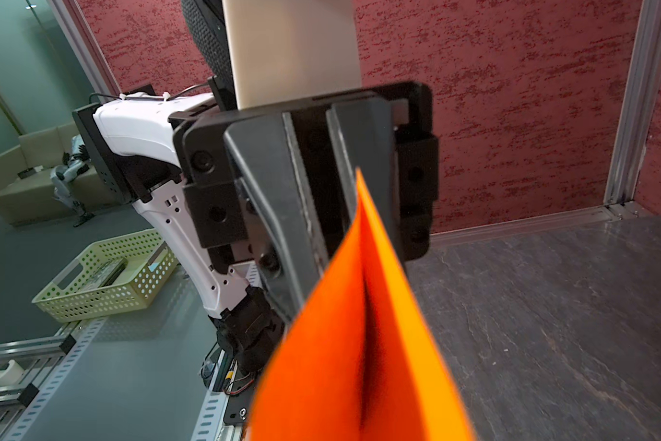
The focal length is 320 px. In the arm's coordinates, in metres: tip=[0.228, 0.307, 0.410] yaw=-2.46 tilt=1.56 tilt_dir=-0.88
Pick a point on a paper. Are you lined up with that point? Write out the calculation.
Paper: at (357, 413)
Where the gripper would land if it went straight down: (323, 377)
Error right in the image ≈ 0.011 m
Error up in the image ≈ -0.021 m
Image right, in the arm's axes = (cos(yaw), sin(yaw)) = (cos(-2.46), sin(-2.46)) = (-0.777, -0.630)
Image up, in the arm's axes = (-sin(yaw), cos(yaw)) = (0.630, -0.777)
Move = error right × image right + error up × image up = 0.011 × (-0.777, -0.630) + (-0.021) × (0.630, -0.777) = (-0.022, 0.009) m
Goal = tip + move = (0.228, 0.307) + (-0.022, 0.009) = (0.206, 0.316) m
Length of the move = √((-0.022)² + 0.009²) = 0.024 m
Lined up (within 0.02 m)? 0.024 ≥ 0.02, so no
